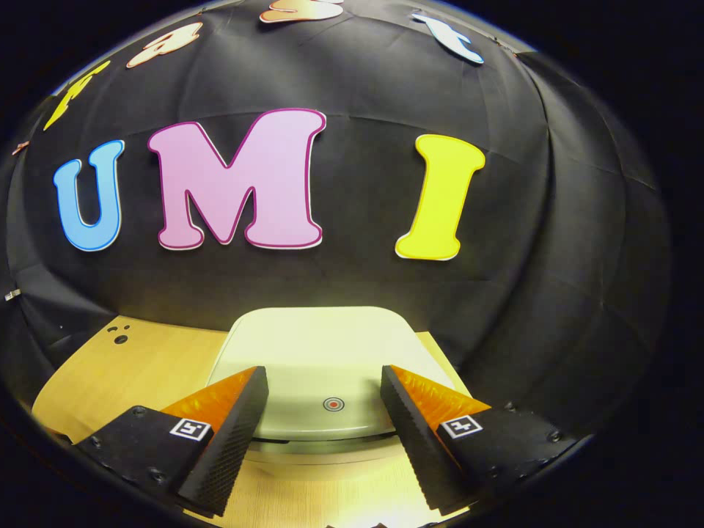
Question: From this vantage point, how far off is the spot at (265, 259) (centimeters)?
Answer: 45.3 centimetres

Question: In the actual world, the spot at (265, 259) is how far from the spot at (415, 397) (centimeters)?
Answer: 41.8 centimetres

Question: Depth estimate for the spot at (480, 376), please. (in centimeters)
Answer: 61.0 centimetres

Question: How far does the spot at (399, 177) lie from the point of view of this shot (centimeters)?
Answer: 40.3 centimetres

